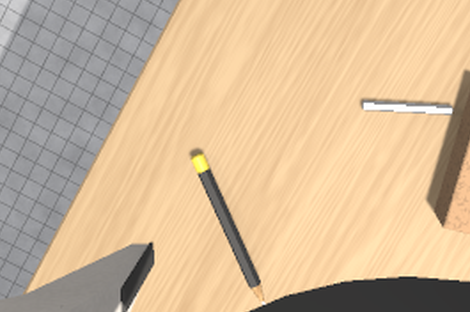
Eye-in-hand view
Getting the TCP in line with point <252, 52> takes 4.8 cm left and 0.9 cm up.
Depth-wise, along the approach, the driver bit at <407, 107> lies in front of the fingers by 23.5 cm.
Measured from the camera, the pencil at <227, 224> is 35.7 cm away.
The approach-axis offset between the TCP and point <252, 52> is 24.0 cm.
